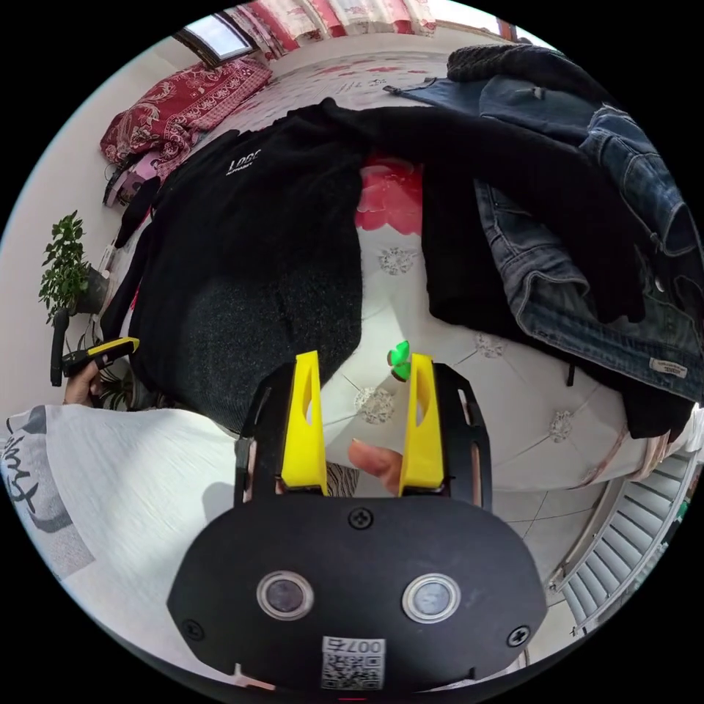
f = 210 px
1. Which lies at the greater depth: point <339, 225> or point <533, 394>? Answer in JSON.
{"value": "point <339, 225>"}
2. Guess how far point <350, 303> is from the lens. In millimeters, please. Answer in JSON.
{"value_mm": 194}
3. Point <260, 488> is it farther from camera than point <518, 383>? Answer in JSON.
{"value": false}
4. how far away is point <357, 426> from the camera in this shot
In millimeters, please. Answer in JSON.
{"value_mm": 181}
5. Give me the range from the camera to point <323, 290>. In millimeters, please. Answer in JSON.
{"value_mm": 201}
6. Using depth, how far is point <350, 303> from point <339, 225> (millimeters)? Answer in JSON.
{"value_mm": 100}
